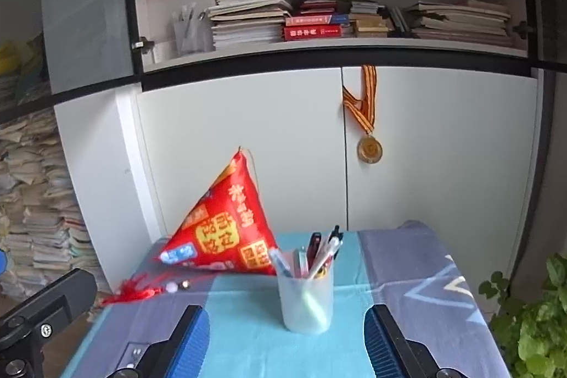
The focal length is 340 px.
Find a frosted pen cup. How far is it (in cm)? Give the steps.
Position in the image: (307, 300)
Opposite edges: (280, 304), (333, 299)
Size in pixels = sqrt((333 - 280)^2 + (304 - 299)^2) = 53 px
Physical size ≈ 6.8 cm
Distance = focal length * physical size / size in pixels = 340 * 6.8 / 53 = 43.6 cm
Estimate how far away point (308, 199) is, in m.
0.865
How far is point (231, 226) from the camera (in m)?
0.523
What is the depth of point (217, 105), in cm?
77.2
